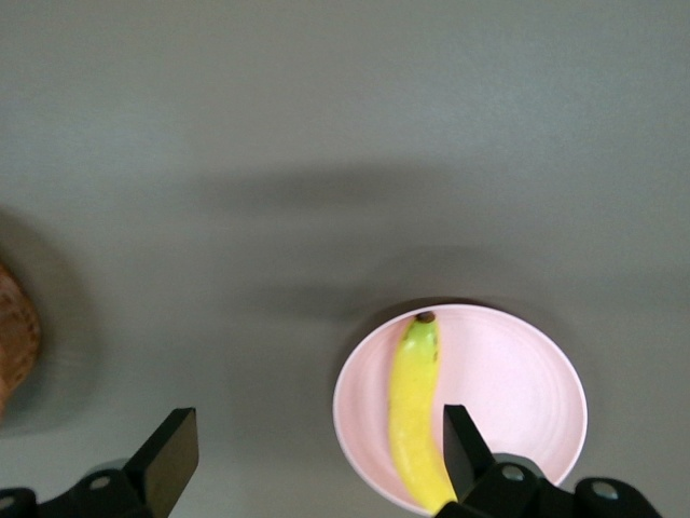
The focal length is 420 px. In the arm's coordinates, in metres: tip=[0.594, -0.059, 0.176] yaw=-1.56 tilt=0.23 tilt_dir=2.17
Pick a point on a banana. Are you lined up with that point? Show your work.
Banana: pixel (415, 416)
Going straight down, the gripper lands at: (375, 279)
Error right in the picture: about 0.036 m
Error up in the picture: about -0.100 m
Picture right, in the arm's axes = (cos(yaw), sin(yaw)) = (cos(-1.56), sin(-1.56)) = (0.011, -1.000)
Picture up, in the arm's axes = (-sin(yaw), cos(yaw)) = (1.000, 0.011)
Move = error right * picture right + error up * picture up = 0.036 * (0.011, -1.000) + (-0.100) * (1.000, 0.011) = (-0.100, -0.037) m
New position = tip + move = (0.594, -0.059) + (-0.100, -0.037) = (0.494, -0.096) m
Distance to move = sqrt((-0.100)^2 + (-0.037)^2) = 0.107 m
Lined up (within 0.02 m)? 0.107 >= 0.02, so no
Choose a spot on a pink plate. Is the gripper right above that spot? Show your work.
Pink plate: pixel (518, 390)
Going straight down, the gripper lands at: (375, 279)
Error right in the picture: about 0.117 m
Error up in the picture: about -0.089 m
Picture right, in the arm's axes = (cos(yaw), sin(yaw)) = (cos(-1.56), sin(-1.56)) = (0.011, -1.000)
Picture up, in the arm's axes = (-sin(yaw), cos(yaw)) = (1.000, 0.011)
Move = error right * picture right + error up * picture up = 0.117 * (0.011, -1.000) + (-0.089) * (1.000, 0.011) = (-0.088, -0.118) m
New position = tip + move = (0.594, -0.059) + (-0.088, -0.118) = (0.506, -0.177) m
Distance to move = sqrt((-0.088)^2 + (-0.118)^2) = 0.147 m
Lined up (within 0.02 m)? 0.147 >= 0.02, so no
